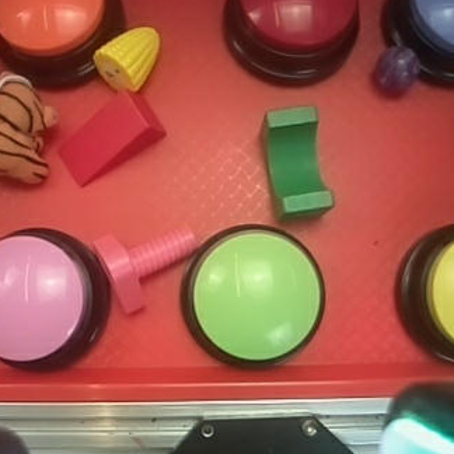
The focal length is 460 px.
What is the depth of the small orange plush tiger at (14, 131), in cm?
27.7
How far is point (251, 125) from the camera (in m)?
0.296
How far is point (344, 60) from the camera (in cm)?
29.0
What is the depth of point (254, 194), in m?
0.294
